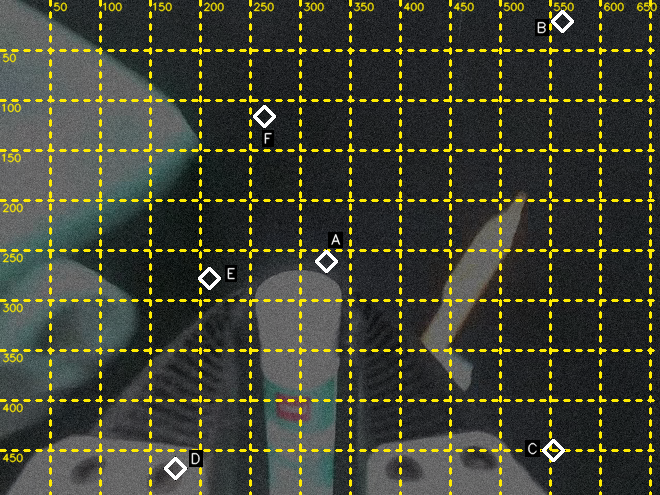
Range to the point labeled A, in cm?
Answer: 23.8 centimeters.
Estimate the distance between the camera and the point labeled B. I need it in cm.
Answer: 24.7 centimeters.
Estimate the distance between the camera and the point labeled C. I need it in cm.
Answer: 24.6 centimeters.
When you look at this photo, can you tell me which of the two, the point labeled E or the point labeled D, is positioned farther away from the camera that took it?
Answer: The point labeled E.
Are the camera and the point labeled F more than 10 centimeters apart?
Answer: Yep.
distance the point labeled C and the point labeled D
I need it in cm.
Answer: 23.6 centimeters.
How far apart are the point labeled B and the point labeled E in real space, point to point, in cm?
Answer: 22.7 centimeters.
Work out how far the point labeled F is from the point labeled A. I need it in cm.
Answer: 8.0 centimeters.
